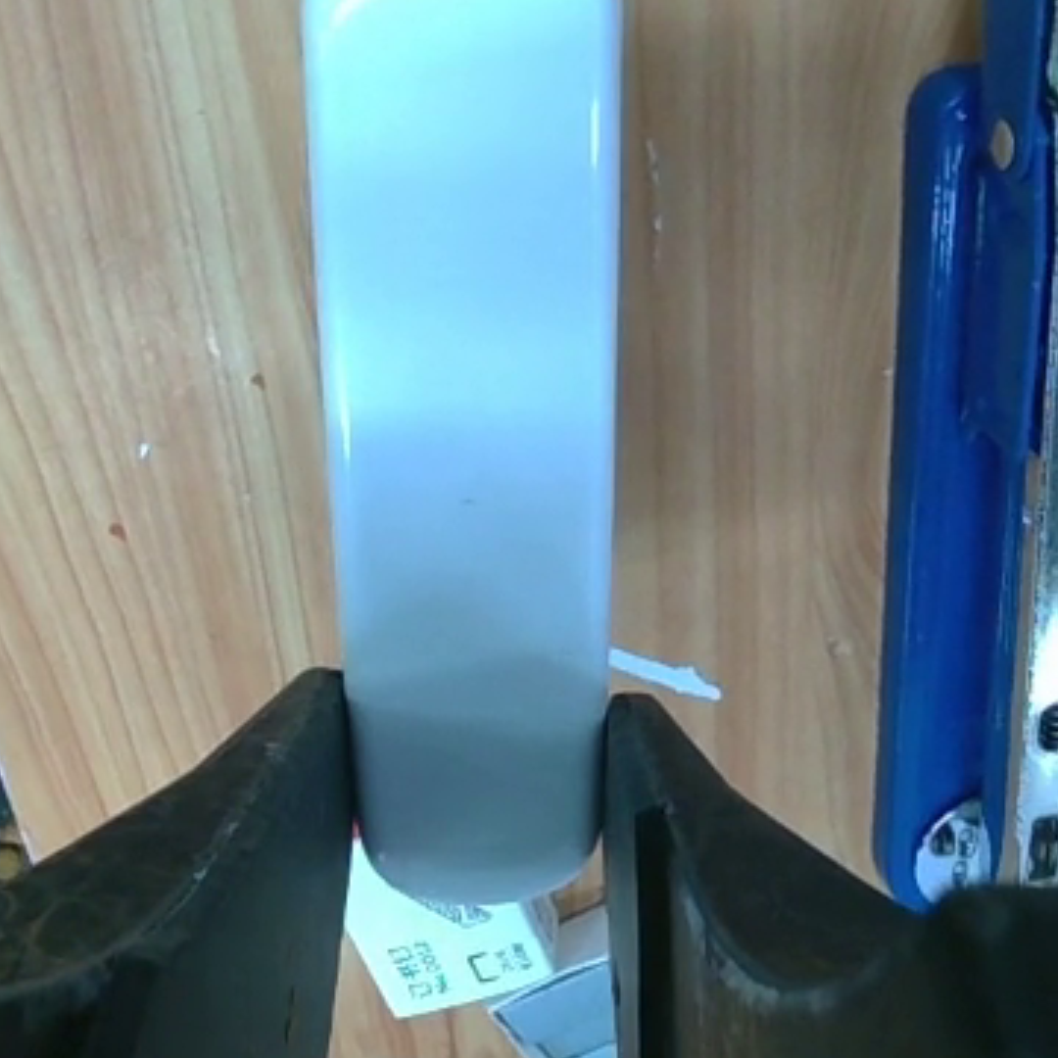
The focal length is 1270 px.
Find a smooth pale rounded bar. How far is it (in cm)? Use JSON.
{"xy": [462, 298], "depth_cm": 11.1}
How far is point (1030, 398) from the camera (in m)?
0.16
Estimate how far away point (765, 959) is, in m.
0.07
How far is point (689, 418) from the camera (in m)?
0.19
